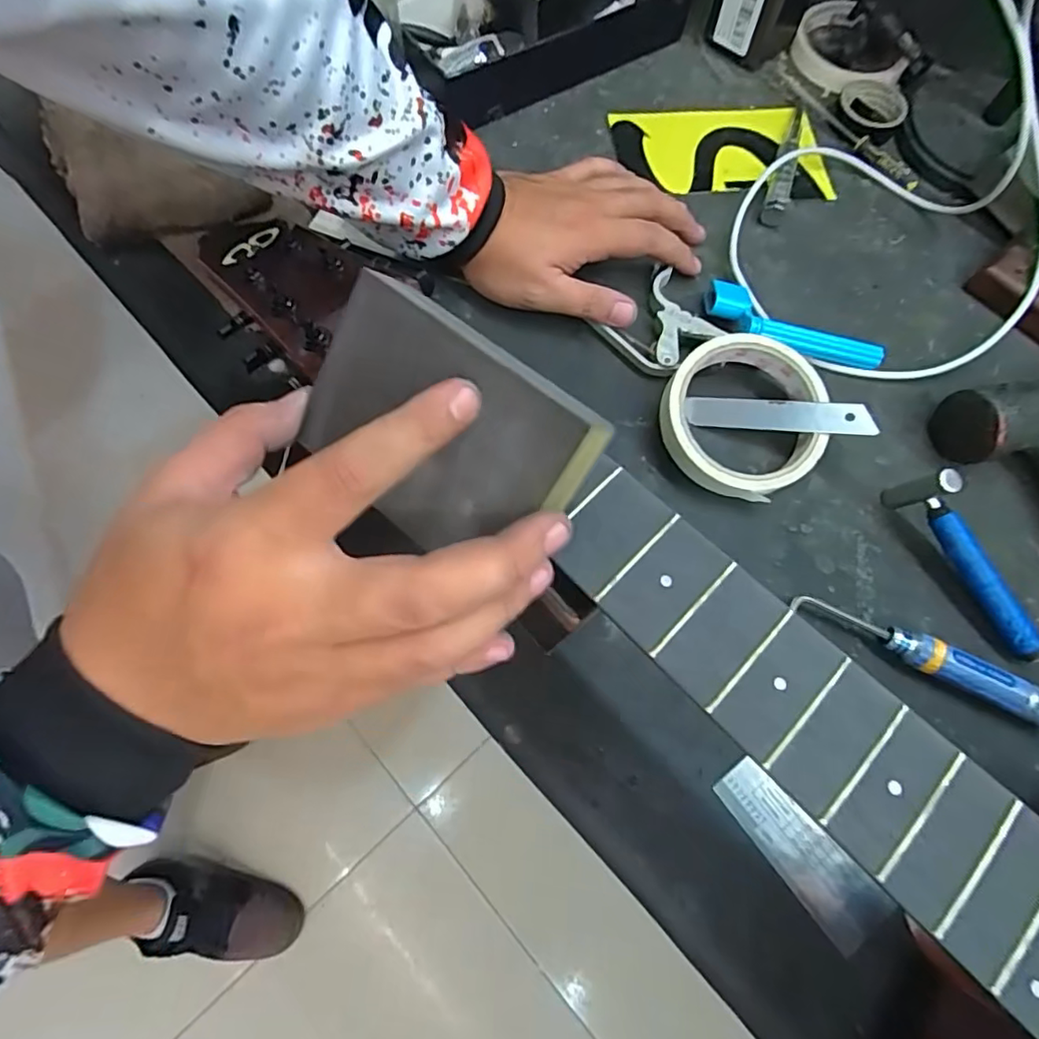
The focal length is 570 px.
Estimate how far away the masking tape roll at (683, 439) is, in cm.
32.8
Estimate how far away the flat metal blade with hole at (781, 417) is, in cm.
33.1
